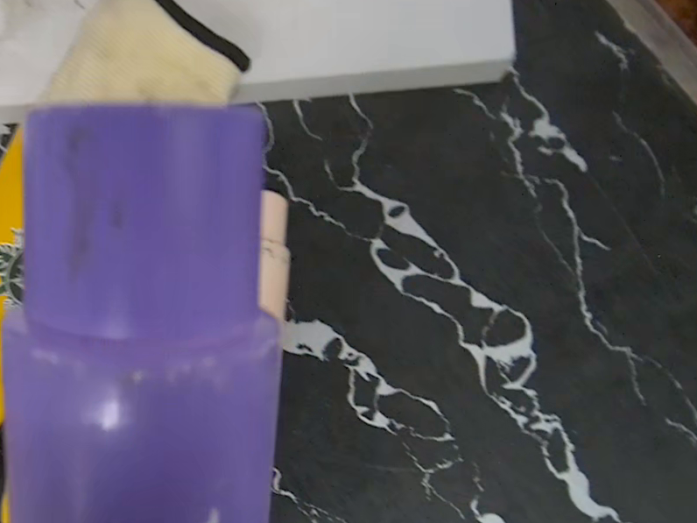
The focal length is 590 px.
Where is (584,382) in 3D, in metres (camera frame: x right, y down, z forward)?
(0.086, 0.046, 0.271)

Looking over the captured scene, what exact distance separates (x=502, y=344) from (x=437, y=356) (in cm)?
2.5

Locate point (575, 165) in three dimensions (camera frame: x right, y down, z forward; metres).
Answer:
(0.085, -0.034, 0.294)

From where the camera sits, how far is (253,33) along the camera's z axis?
10.89 inches

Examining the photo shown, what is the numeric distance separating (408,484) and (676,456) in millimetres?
96

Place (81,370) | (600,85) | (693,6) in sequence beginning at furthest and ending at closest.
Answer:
(693,6) > (600,85) > (81,370)

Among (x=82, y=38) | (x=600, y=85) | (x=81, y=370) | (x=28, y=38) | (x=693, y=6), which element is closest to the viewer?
(x=81, y=370)

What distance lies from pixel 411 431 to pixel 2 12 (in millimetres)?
261

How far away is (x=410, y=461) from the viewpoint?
0.254m

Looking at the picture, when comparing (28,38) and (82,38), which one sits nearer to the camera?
(82,38)

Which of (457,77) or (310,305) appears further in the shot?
(457,77)

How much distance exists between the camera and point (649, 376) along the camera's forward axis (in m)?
0.275

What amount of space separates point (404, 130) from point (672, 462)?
0.157 metres

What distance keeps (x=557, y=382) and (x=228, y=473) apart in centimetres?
23.2

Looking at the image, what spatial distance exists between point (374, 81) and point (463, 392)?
0.129m

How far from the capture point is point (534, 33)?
1.008ft

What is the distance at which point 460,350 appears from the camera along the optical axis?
0.879 feet

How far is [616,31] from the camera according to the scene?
1.021ft

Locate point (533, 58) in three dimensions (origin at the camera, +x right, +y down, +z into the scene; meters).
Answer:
(0.071, -0.078, 0.304)

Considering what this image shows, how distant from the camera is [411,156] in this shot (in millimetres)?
287

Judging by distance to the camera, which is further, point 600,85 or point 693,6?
point 693,6

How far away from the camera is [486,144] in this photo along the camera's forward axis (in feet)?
0.958

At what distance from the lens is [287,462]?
24.6 centimetres
